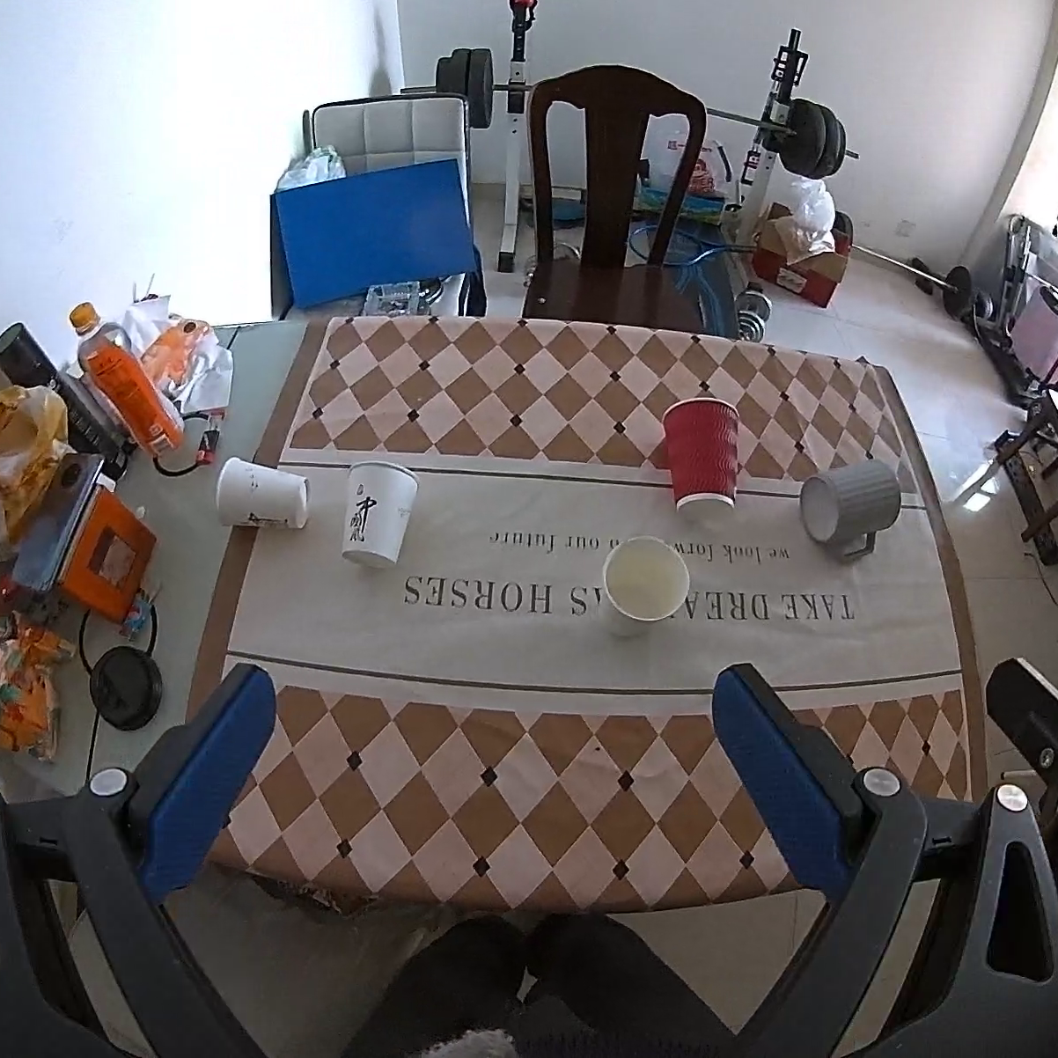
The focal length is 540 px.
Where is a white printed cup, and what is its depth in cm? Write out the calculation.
Pixel: (378, 515)
Edge pixels: (364, 563), (387, 463)
Size in the image = sqrt((387 - 364)^2 + (563 - 463)^2) = 103 px
Real size: about 9.8 cm
Distance from the camera = focal length * real size / size in the image = 540 * 9.8 / 103 = 51.4 cm
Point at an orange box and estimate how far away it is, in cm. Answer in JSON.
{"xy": [105, 553], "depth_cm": 46.1}
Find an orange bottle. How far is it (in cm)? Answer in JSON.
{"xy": [127, 381], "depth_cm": 49.4}
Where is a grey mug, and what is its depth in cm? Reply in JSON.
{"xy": [850, 497], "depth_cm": 47.8}
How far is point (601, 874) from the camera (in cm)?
38.1
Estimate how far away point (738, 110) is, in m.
1.637
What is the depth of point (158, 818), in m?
0.062
